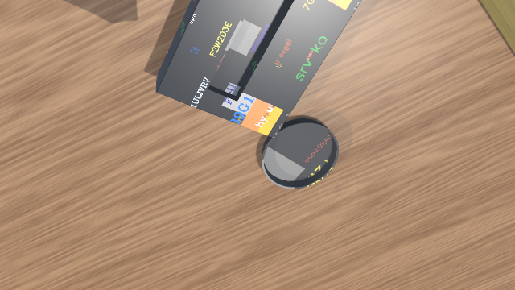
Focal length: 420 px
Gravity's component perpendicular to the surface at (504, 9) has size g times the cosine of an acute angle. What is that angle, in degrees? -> 90
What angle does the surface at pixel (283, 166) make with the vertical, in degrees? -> 90
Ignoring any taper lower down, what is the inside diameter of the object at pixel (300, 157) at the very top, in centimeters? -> 5
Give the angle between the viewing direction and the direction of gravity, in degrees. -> 35
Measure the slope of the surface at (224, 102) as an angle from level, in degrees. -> 0
